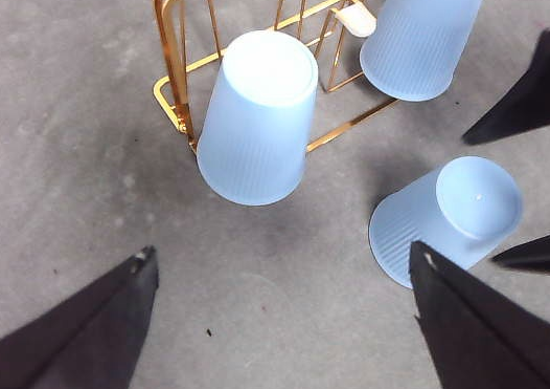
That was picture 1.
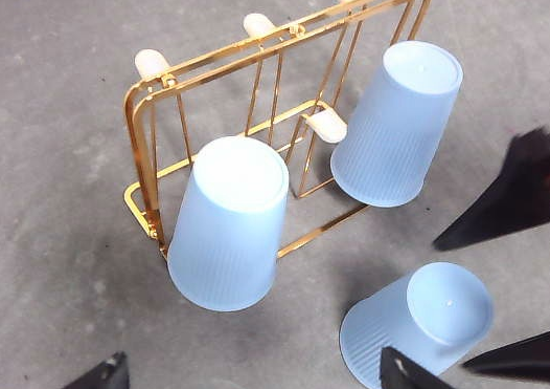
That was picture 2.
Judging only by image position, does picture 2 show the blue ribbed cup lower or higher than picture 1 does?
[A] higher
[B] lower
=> [B]
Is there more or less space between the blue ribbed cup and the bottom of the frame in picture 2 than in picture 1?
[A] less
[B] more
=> [A]
